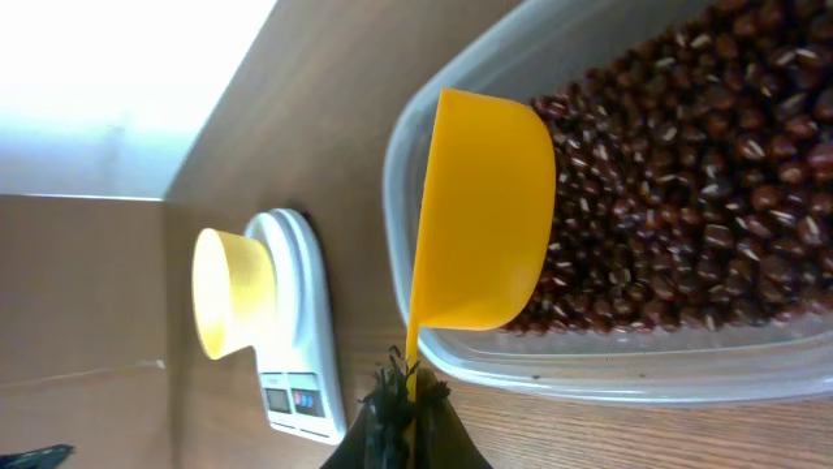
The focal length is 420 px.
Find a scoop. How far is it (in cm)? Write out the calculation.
Location: (490, 176)
Endpoints: (472, 329), (500, 99)
Size in pixels = sqrt((500 - 472)^2 + (329 - 99)^2) = 232 px
True size ≈ 6.0 cm
Depth = focal length * true size / size in pixels = 420 * 6.0 / 232 = 10.9 cm
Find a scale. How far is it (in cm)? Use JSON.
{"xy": [262, 305], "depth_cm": 36.8}
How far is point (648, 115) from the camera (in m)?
0.137
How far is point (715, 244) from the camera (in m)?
0.119
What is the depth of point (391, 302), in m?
0.314
